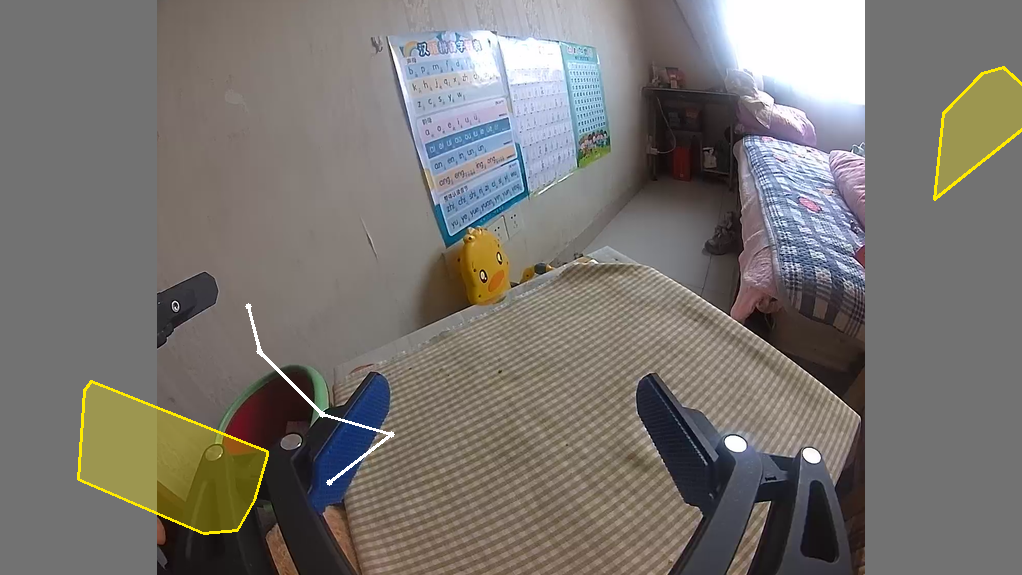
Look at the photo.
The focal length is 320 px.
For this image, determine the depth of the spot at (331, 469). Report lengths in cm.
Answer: Approximately 6.2 cm.
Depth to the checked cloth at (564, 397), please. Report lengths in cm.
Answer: Approximately 33.6 cm.
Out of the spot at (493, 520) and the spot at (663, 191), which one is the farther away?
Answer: the spot at (663, 191)
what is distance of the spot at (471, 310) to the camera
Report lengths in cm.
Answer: About 50.0 cm from the camera.
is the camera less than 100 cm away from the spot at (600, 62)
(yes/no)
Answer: No
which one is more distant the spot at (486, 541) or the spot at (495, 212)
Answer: That's the spot at (495, 212).
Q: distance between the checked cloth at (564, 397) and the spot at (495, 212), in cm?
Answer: My estimate is 72.4 cm.
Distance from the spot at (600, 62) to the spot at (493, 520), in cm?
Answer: 178.1 cm
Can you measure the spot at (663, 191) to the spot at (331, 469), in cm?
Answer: 230.1 cm
